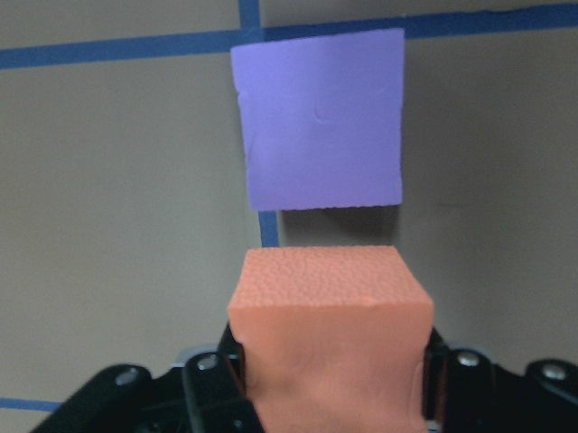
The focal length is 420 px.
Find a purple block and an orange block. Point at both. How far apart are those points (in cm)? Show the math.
Purple block: pixel (321, 98), depth ≈ 14.7 cm
Orange block: pixel (331, 322), depth ≈ 12.7 cm
Gap across the image ≈ 7.3 cm
Depth gap = 14.7 - 12.7 = 2.0 cm
Straight-line distance = √(gap across the image² + depth gap²) = √(7.3² + 2.0²) = 7.6 cm
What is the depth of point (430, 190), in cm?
21.4
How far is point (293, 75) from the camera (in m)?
0.15
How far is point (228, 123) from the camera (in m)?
0.22
